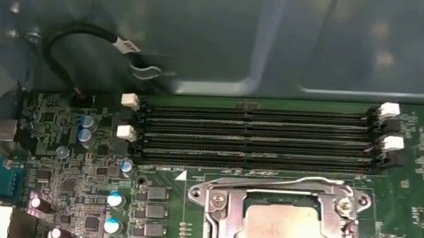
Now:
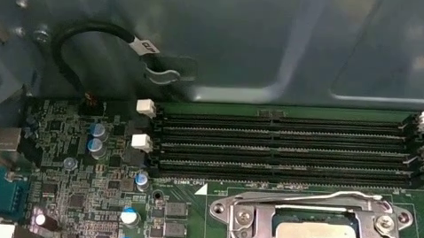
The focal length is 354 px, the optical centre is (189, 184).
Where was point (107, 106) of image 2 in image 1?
[96, 99]
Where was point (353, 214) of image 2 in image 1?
[317, 197]
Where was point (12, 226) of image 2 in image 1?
[11, 208]
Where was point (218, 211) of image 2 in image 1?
[196, 194]
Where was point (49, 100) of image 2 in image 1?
[42, 93]
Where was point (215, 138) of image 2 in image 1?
[194, 128]
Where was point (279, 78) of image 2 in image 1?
[252, 73]
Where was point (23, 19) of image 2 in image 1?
[16, 22]
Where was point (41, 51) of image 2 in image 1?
[33, 50]
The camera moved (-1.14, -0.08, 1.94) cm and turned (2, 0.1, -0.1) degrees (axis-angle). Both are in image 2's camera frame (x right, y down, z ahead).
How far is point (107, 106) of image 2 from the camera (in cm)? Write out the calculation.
In image 1: (96, 99)
Lens distortion: small
Without the rotation = (96, 99) rotated by (-2, -0.1, 0.1) degrees = (96, 112)
Shift in x = 96 - 107 = -11 px
Pixels from centre = 96 - 189 = -93 px
Depth = (focal length · move right - pixels from centre · move ahead) / shift = (354 · (-1.14) - (-93) · 1.94) / (-11) = (-403.56 - (-180.42)) / (-11) = -223.14 / (-11) = 20.3 cm
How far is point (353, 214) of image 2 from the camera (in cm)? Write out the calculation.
In image 1: (317, 197)
Lens distortion: small
Without the rotation = (317, 197) rotated by (-2, -0.1, 0.1) degrees = (317, 210)
Shift in x = 317 - 353 = -36 px
Pixels from centre = 317 - 189 = 128 px
Depth = (focal length · move right - pixels from centre · move ahead) / shift = (354 · (-1.14) - 128 · 1.94) / (-36) = (-403.56 - 248.32) / (-36) = -651.88 / (-36) = 18.1 cm
